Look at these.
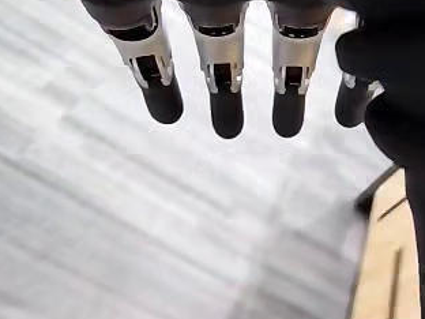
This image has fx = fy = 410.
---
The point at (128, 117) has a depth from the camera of 89.3 cm.
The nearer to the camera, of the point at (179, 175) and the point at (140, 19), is the point at (140, 19).
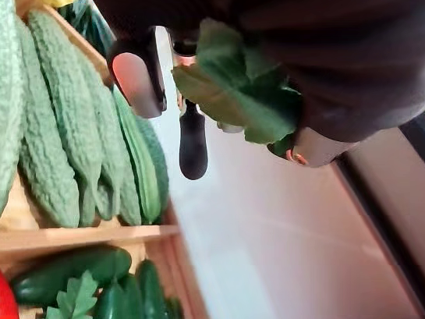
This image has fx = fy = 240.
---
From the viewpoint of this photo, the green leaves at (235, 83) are 7.8 cm away.
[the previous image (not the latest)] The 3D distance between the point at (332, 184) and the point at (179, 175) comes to 37.6 cm.
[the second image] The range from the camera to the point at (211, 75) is 7.9 cm.
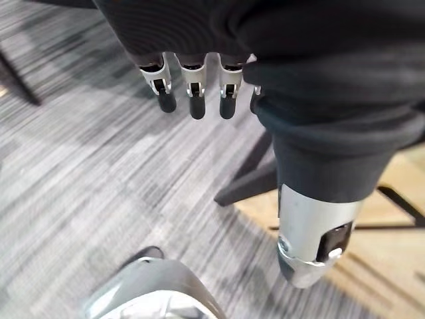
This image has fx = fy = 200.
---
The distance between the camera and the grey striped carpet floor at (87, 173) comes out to 53.1 cm.
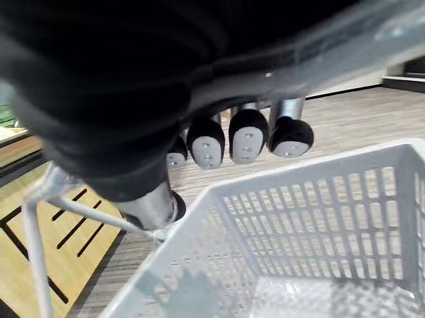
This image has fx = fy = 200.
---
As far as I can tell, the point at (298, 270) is 32.1 cm from the camera.
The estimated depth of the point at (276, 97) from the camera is 7.7 cm.
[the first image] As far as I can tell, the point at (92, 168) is 78.4 cm from the camera.
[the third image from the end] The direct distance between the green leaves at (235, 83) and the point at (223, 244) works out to 44.7 cm.
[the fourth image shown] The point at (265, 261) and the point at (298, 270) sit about 5.2 cm from each other.
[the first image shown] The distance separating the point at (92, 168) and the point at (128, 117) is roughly 15.5 cm.
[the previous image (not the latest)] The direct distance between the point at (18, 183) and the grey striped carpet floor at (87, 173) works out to 15.1 cm.
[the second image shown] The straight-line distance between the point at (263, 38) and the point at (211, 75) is 2.3 cm.
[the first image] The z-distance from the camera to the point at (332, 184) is 96.4 cm.
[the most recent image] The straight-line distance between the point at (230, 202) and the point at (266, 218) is 6.1 cm.
